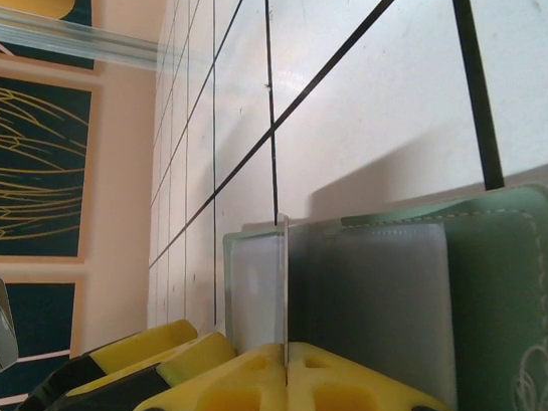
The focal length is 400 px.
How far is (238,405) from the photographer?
70 mm

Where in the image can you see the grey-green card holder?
(499,276)

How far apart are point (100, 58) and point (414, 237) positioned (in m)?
0.799

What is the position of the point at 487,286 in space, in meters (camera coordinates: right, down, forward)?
(0.037, 0.014, 0.068)

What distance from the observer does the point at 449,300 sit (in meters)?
0.076

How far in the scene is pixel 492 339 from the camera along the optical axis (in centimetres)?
6.6

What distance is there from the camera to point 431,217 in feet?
0.269

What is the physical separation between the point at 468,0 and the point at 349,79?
43 mm

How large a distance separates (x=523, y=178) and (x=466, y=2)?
0.039 metres

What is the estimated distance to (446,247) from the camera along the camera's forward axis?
77mm

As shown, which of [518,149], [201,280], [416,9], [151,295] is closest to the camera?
[518,149]

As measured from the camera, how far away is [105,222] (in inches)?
26.89

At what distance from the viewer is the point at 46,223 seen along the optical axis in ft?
2.146

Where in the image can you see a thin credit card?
(282, 276)

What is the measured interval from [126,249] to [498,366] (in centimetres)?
68.3

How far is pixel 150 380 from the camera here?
0.447 feet

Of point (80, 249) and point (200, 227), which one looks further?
point (80, 249)

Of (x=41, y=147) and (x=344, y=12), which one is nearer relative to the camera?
(x=344, y=12)

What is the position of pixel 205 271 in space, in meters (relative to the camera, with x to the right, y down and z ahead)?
(-0.047, 0.046, 0.273)
